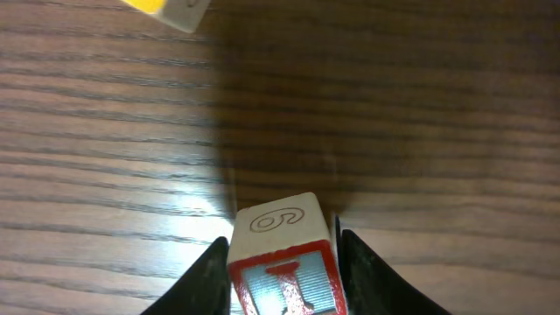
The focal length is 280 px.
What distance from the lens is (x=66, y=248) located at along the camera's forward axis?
108 millimetres

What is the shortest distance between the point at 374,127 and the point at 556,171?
70mm

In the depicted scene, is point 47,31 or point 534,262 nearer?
point 47,31

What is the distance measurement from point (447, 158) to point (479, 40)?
0.04 meters

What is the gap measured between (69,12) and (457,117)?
0.13m

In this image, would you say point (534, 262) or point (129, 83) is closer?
point (129, 83)

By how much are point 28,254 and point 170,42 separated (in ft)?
0.32

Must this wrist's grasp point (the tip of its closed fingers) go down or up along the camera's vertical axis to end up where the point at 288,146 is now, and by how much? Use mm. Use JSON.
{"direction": "up", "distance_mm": 38}

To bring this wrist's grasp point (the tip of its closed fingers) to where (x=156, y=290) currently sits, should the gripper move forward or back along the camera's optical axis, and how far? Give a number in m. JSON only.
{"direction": "forward", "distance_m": 0.020}

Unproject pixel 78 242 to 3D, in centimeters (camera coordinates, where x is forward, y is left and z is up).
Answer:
(10.7, 7.6, -3.3)

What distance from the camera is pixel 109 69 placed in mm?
90

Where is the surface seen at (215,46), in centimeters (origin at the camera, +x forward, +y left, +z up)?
(8.9, 1.9, 3.4)

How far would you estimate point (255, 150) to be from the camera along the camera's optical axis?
0.324 ft

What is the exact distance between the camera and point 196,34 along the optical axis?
0.09m

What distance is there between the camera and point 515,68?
3.65 inches

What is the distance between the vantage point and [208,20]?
0.09 m

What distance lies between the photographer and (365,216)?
0.349ft

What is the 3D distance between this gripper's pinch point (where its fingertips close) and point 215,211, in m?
0.03

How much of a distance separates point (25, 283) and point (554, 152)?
206mm

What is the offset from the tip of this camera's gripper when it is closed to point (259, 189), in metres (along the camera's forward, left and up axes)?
(0.008, 0.006, 0.023)

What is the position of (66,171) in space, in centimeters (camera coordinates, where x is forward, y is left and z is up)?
(9.9, 7.4, -0.6)

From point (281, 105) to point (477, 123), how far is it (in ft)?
0.22

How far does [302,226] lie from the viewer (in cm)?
8.5

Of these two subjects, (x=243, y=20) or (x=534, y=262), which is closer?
(x=243, y=20)

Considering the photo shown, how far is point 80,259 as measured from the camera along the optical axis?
109mm
